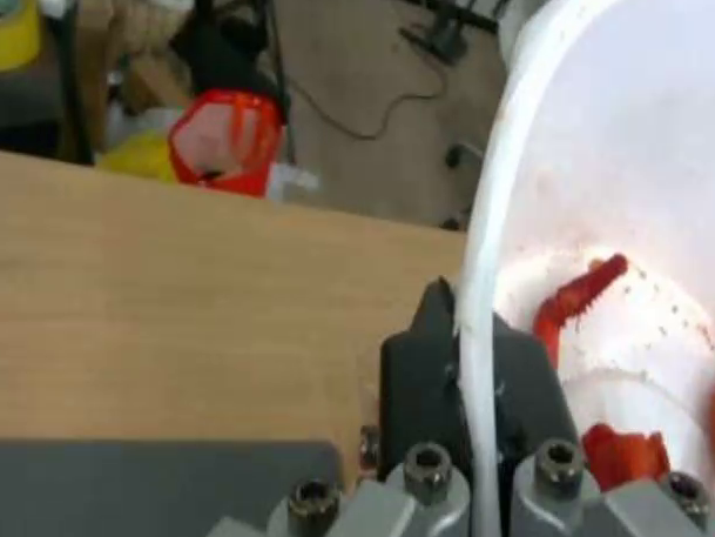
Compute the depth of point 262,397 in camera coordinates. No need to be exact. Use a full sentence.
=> Measured from the camera, point 262,397 is 0.53 meters away.
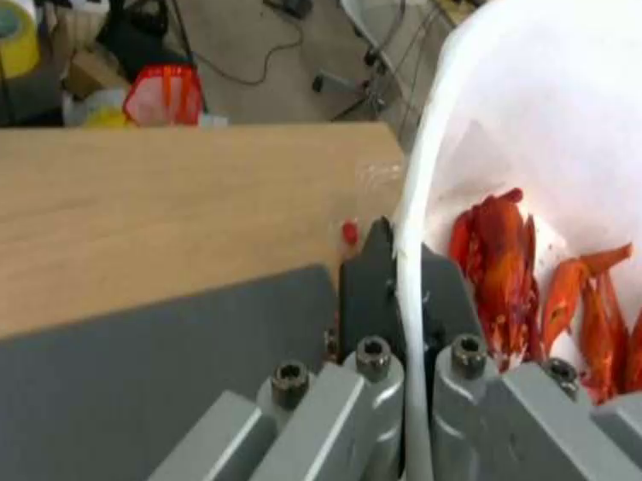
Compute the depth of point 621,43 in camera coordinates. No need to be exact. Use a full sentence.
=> Measured from the camera, point 621,43 is 0.17 meters away.
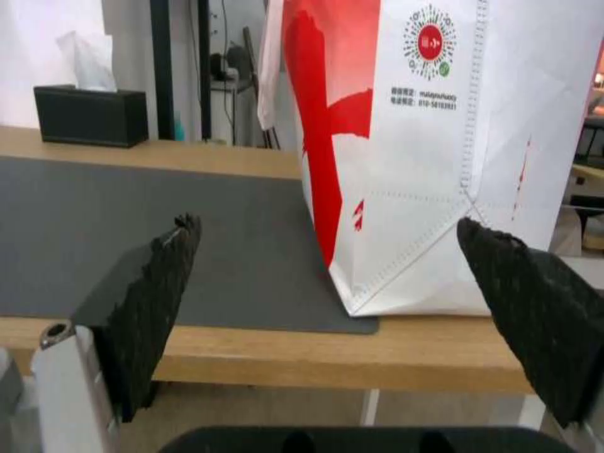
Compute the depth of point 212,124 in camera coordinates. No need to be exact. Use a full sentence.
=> Measured from the camera, point 212,124 is 1.87 meters away.
